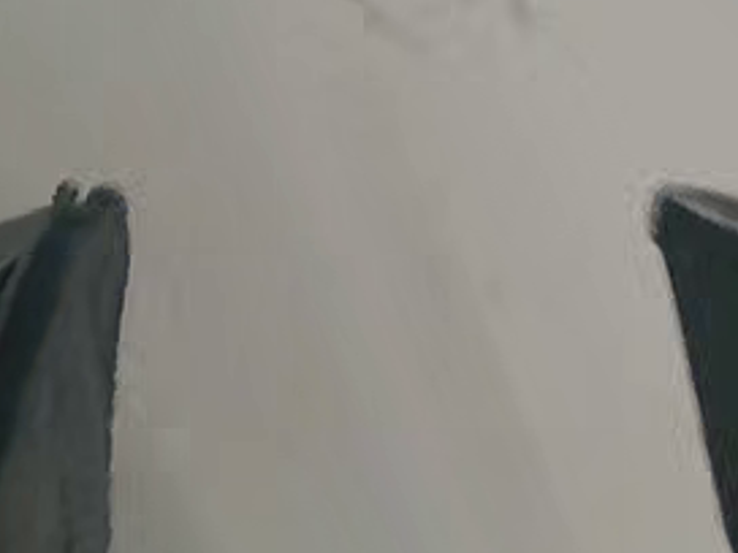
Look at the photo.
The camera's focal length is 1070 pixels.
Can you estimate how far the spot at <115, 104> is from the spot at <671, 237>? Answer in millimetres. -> Best guess: 92 millimetres.
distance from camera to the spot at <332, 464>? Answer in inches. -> I'd say 6.0 inches.
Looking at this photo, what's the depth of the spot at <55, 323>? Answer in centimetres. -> The depth is 6.9 centimetres.
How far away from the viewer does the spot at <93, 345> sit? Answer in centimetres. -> Close to 8.5 centimetres.
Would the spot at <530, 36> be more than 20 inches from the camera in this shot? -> No
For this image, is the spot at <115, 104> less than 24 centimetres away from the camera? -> Yes
